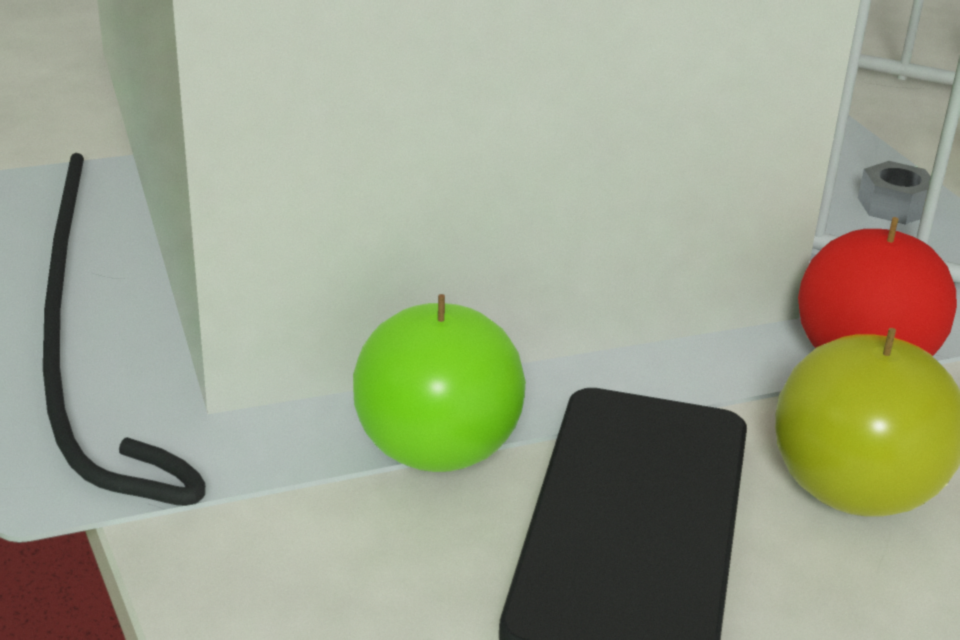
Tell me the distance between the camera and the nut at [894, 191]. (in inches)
around 27.0 inches
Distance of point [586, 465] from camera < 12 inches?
no
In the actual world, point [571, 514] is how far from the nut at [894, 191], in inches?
around 11.6 inches
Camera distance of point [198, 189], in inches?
around 19.2 inches
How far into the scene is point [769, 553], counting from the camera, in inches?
around 19.3 inches
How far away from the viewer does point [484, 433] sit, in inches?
around 19.3 inches
